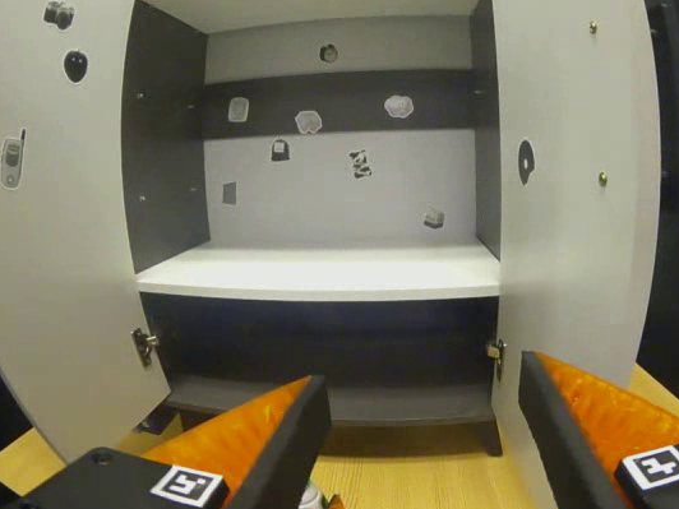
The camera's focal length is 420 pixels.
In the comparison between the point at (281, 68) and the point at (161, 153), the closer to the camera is the point at (161, 153).
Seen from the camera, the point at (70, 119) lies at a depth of 38.4 centimetres.
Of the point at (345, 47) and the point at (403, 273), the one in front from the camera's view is the point at (403, 273).
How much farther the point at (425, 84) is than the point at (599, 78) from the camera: 53.2 centimetres.
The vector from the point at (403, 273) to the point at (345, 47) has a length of 51.0 centimetres.
